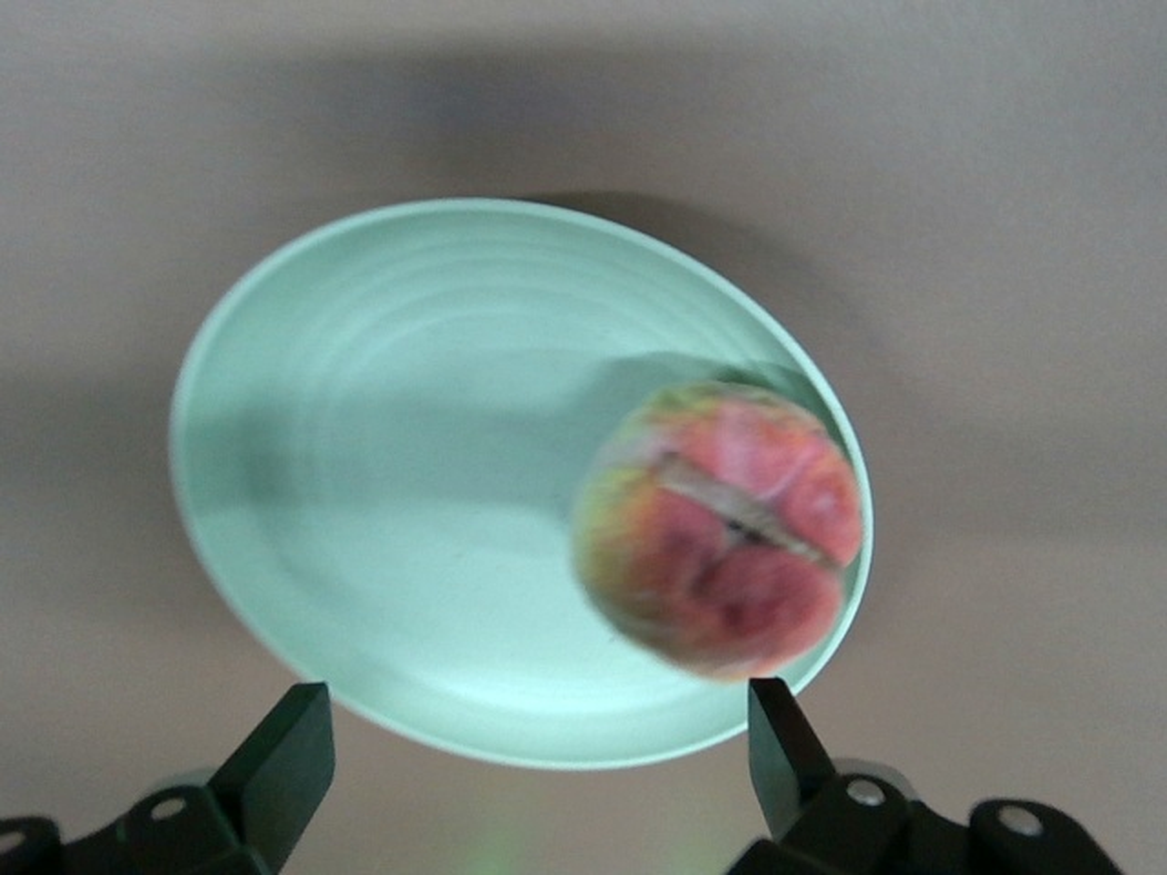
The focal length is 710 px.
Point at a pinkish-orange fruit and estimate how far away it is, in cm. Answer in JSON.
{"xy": [719, 518], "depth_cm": 19.6}
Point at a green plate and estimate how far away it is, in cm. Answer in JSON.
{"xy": [398, 396], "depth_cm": 23.2}
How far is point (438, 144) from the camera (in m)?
0.195
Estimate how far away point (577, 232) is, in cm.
19.2
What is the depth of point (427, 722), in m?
0.291
